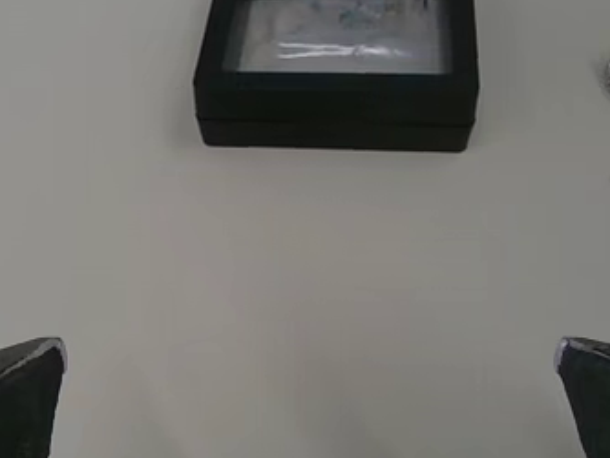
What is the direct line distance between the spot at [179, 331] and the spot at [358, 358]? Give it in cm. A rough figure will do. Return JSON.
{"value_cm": 4}

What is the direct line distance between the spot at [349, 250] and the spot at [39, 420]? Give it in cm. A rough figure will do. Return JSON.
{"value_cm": 9}

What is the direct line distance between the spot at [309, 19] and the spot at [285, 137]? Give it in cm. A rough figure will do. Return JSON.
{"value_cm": 4}

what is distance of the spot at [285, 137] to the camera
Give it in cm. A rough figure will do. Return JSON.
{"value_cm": 19}

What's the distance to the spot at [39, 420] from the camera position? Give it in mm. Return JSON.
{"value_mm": 86}

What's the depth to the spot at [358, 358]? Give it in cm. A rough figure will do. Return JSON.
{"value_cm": 15}

